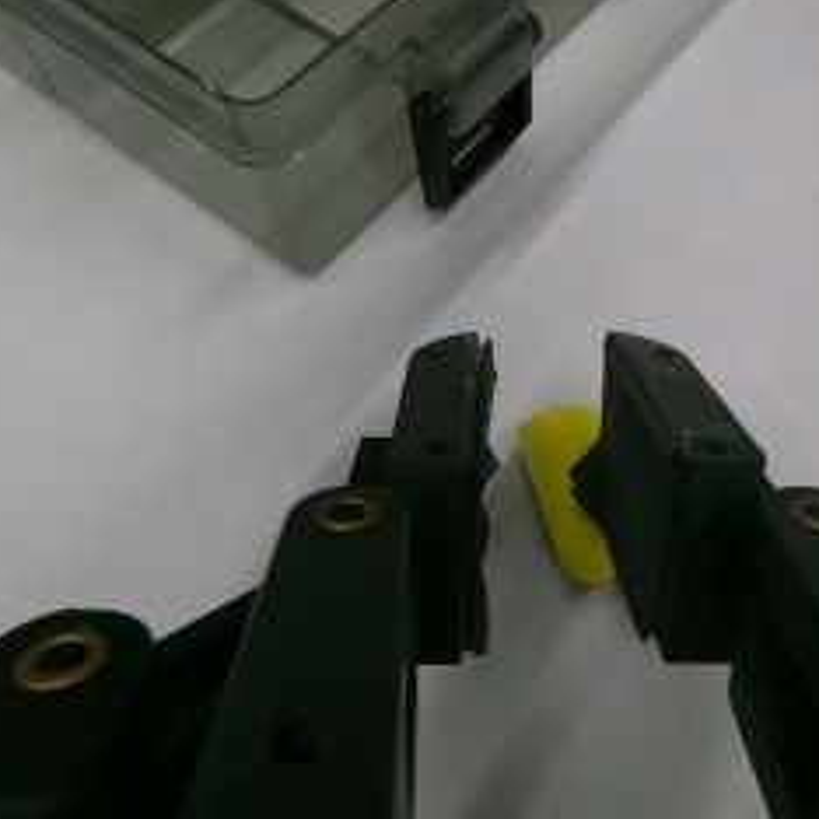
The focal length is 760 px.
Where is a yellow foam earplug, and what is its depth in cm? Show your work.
Pixel: (565, 488)
Opposite edges: (558, 409), (573, 579)
Apparent size = √((573 − 558)² + (579 − 409)²) = 171 px
Real size ≈ 2.5 cm
Distance from the camera = focal length × real size / apparent size = 760 × 2.5 / 171 = 11.1 cm
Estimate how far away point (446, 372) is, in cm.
9.2
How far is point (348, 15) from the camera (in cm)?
15.2
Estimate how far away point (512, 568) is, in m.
0.113
